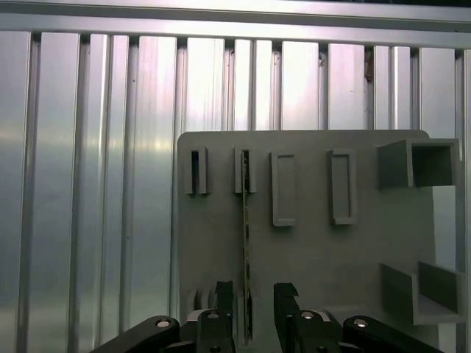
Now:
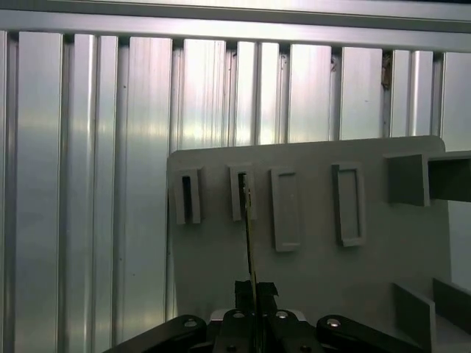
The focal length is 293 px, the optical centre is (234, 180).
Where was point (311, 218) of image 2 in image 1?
[304, 197]
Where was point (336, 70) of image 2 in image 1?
[324, 65]
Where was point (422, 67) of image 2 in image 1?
[400, 61]
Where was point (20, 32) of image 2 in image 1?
[43, 33]
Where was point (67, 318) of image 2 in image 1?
[78, 293]
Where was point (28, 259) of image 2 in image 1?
[43, 239]
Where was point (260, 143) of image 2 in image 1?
[256, 130]
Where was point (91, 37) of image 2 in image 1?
[105, 36]
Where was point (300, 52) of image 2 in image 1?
[291, 49]
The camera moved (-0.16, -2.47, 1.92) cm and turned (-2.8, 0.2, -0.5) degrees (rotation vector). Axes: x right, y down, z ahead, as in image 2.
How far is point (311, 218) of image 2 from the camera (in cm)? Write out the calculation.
In image 1: (304, 197)
Lens distortion: small
With the camera's turn undone = (304, 197) rotated by (2.8, -0.2, 0.5) degrees = (303, 183)
Parallax in y = 183 − 218 = -35 px
Pixels from centre = 183 − 180 = 3 px
Depth = (focal length × move down − pixels from centre × move ahead) / parallax = (293 × (-2.47) − 3 × 1.92) / (-35) = (-723.71 − 5.76) / (-35) = -729.47 / (-35) = 20.8 cm
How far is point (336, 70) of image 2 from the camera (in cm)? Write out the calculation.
In image 1: (324, 65)
Lens distortion: small
With the camera's turn undone = (324, 65) rotated by (2.8, -0.2, 0.5) degrees = (326, 49)
Parallax in y = 49 − 70 = -21 px
Pixels from centre = 49 − 180 = -131 px
Depth = (focal length × move down − pixels from centre × move ahead) / parallax = (293 × (-2.47) − (-131) × 1.92) / (-21) = (-723.71 − (-251.52)) / (-21) = -472.19 / (-21) = 22.5 cm
